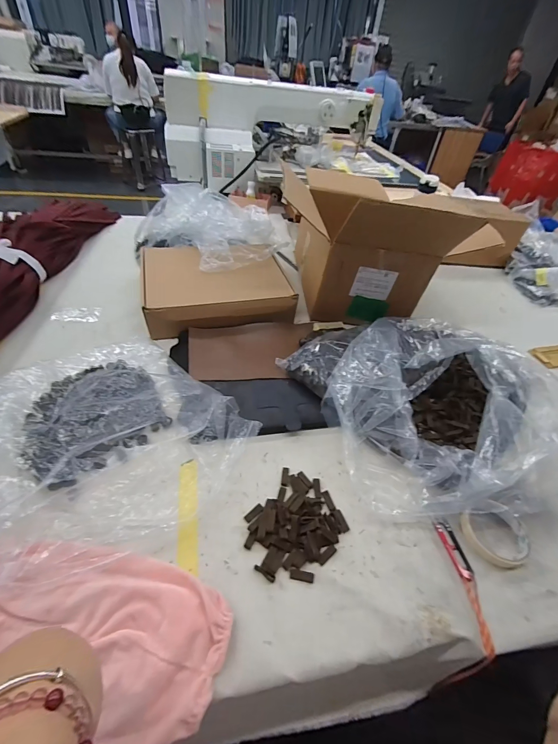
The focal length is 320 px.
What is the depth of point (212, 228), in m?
0.774
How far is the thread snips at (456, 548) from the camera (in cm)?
44.1
